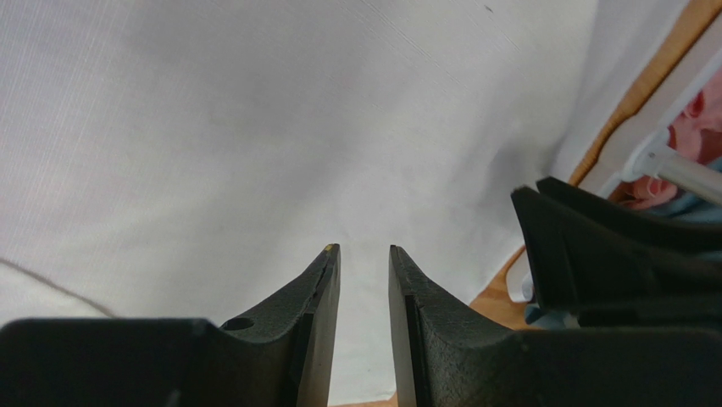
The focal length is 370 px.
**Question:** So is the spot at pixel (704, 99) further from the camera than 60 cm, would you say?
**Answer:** no

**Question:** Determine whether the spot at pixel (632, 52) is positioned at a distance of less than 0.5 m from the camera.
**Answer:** yes

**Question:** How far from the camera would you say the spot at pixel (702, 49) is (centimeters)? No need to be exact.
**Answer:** It's roughly 31 cm from the lens.

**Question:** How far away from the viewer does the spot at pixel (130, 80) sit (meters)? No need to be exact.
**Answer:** About 0.15 m.

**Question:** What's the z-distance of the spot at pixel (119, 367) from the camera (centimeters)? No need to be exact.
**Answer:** Estimated at 3 cm.

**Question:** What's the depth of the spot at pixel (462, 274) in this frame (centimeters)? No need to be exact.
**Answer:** Somewhere near 36 cm.

